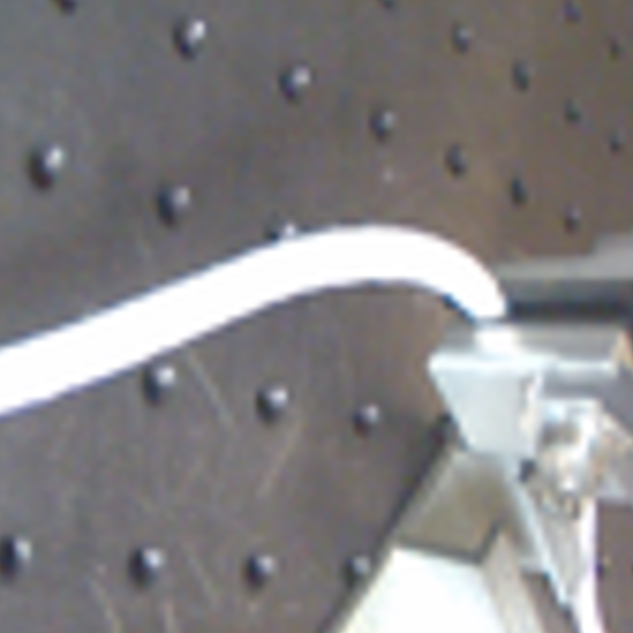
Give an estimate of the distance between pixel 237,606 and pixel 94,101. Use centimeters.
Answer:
7.4
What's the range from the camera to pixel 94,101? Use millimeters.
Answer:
131
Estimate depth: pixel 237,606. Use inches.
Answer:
5.7
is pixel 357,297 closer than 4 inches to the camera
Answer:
no
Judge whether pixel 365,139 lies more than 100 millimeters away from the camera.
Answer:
yes
